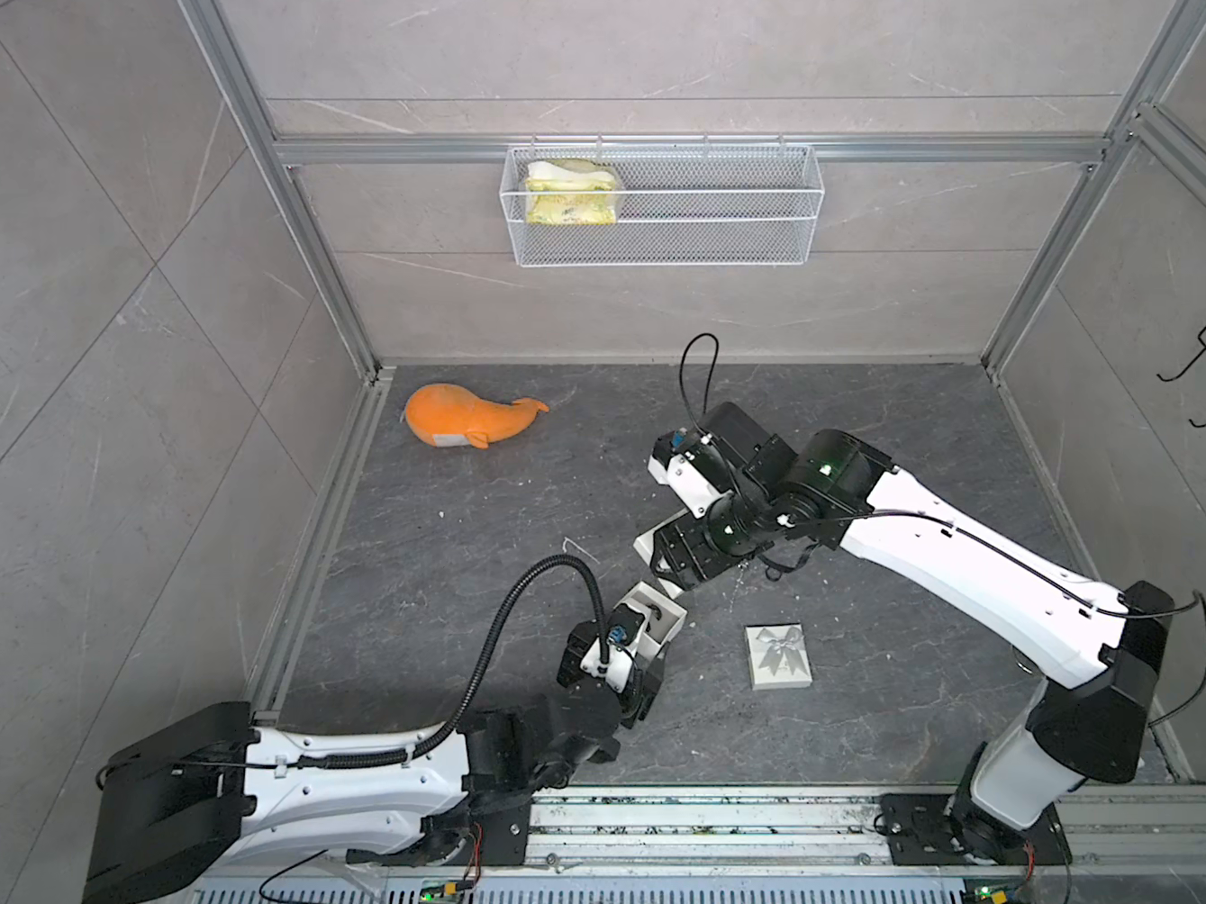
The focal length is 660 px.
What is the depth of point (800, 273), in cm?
111.5
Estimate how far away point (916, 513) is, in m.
0.47
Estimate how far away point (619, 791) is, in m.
0.78
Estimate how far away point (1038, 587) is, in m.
0.45
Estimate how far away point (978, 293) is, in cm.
114.5
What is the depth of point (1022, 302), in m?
1.14
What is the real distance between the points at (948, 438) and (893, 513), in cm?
72.2
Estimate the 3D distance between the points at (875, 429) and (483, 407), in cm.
66.2
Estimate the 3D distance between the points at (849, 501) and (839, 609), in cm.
50.6
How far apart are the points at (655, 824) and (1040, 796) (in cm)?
41.1
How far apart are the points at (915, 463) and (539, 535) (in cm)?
62.1
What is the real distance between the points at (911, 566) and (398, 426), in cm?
89.4
